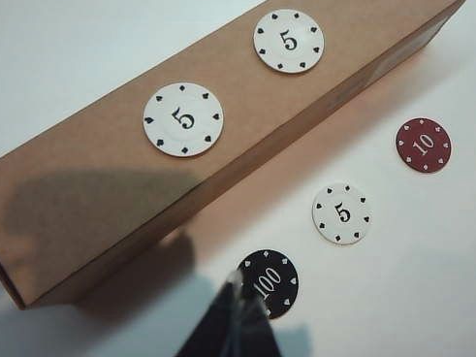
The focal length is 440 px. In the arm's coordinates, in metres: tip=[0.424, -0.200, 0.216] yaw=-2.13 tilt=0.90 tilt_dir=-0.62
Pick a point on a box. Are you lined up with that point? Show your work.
Box: pixel (60, 211)
Spot straight below the gripper: (237, 304)
Gap right in the image ≈ -0.081 m
Gap up in the image ≈ 0.037 m
Image right, in the arm's axes = (cos(yaw), sin(yaw)) = (cos(-2.13), sin(-2.13)) = (-0.531, -0.848)
Image up, in the arm's axes = (-sin(yaw), cos(yaw)) = (0.848, -0.531)
Move = gap right × image right + gap up × image up = -0.081 × (-0.531, -0.848) + 0.037 × (0.848, -0.531) = (0.074, 0.049) m
Goal = tip + move = (0.424, -0.200) + (0.074, 0.049) = (0.498, -0.151) m
Length of the move = √(0.074² + 0.049²) = 0.089 m
Lined up (within 0.02 m)? 0.089 ≥ 0.02, so no
